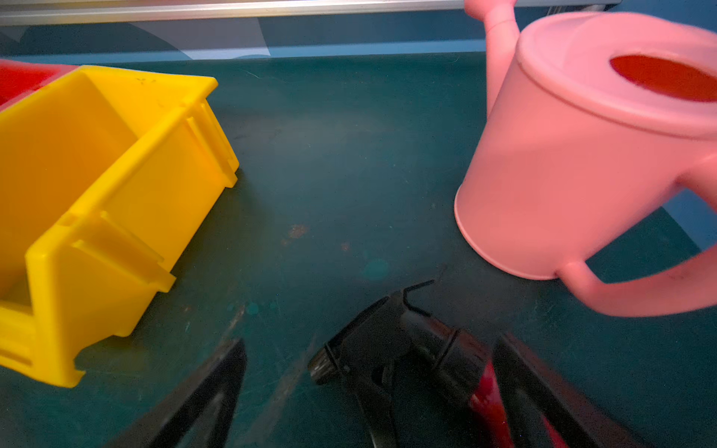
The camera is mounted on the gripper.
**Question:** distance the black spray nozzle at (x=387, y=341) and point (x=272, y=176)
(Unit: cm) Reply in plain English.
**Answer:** I get 16.9 cm.

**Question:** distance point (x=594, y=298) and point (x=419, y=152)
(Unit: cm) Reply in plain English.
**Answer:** I get 16.6 cm.

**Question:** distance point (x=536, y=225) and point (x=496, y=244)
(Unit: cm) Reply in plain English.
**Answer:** I get 3.3 cm.

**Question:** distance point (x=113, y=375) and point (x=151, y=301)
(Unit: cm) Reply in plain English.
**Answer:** I get 3.9 cm.

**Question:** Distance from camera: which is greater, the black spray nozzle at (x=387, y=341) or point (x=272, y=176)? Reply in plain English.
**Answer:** That's point (x=272, y=176).

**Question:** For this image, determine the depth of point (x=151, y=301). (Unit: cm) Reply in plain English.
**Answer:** It's about 16.4 cm away.

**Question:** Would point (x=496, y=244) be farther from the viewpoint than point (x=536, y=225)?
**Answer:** yes

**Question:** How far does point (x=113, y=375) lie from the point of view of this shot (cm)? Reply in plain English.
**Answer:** Looks like 14.5 cm.

